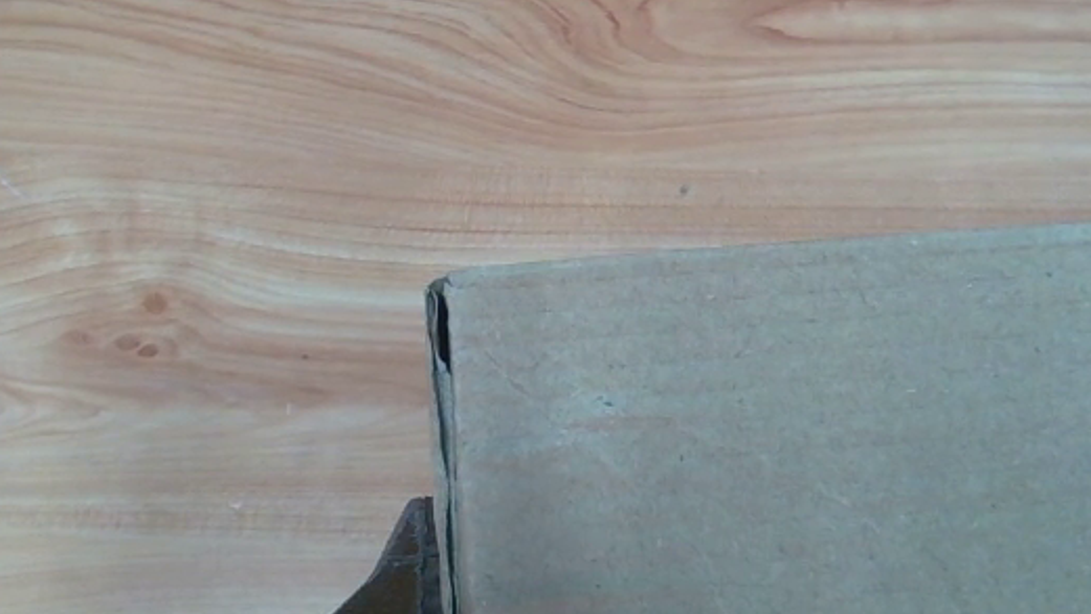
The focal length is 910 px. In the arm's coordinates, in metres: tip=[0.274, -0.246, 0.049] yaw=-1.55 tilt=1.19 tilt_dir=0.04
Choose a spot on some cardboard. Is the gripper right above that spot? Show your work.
Cardboard: pixel (945, 441)
Going straight down, the gripper lands at: (461, 523)
Gap right in the picture ≈ 0.052 m
Gap up in the picture ≈ -0.002 m
Picture right, in the arm's axes = (cos(yaw), sin(yaw)) = (cos(-1.55), sin(-1.55)) = (0.021, -1.000)
Picture up, in the arm's axes = (-sin(yaw), cos(yaw)) = (1.000, 0.021)
Move = gap right × picture right + gap up × picture up = 0.052 × (0.021, -1.000) + (-0.002) × (1.000, 0.021) = (-0.001, -0.052) m
Target = tip + move = (0.274, -0.246) + (-0.001, -0.052) = (0.273, -0.298) m
Distance to move = √((-0.001)² + (-0.052)²) = 0.052 m
Lined up (within 0.02 m)? 0.052 ≥ 0.02, so no
